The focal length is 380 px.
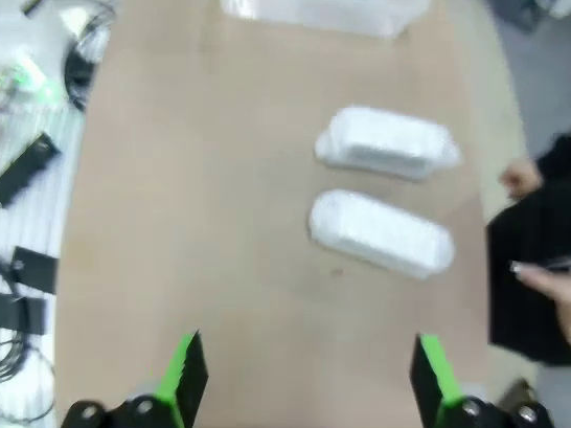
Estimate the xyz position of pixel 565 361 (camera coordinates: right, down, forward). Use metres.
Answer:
(0.448, 0.229, 0.451)

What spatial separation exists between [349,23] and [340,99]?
13.4 centimetres

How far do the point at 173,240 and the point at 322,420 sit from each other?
0.961 feet

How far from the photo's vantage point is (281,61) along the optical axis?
0.54m

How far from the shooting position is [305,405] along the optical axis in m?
0.42

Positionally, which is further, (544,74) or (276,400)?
(544,74)

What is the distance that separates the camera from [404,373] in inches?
17.88

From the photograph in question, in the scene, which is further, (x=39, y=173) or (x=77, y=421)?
(x=39, y=173)

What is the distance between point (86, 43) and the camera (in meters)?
0.63

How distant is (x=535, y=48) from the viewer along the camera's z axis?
1.95 metres

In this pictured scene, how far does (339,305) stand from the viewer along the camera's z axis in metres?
0.46

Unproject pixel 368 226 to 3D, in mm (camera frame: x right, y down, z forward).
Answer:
(92, 13, 411)

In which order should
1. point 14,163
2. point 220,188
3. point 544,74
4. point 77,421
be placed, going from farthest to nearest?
point 544,74
point 14,163
point 220,188
point 77,421

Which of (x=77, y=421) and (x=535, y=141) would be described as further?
(x=535, y=141)

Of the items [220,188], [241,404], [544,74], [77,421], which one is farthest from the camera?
[544,74]

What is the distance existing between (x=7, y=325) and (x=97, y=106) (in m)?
0.39

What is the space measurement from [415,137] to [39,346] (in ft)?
2.15

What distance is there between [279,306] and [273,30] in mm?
411

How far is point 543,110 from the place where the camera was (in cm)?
179.3

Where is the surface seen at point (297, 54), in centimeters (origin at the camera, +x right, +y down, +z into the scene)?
(1.8, -24.2, 54.2)

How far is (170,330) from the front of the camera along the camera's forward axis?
42.3 cm

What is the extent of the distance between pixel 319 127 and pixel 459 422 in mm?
469

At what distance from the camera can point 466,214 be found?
52.5 centimetres
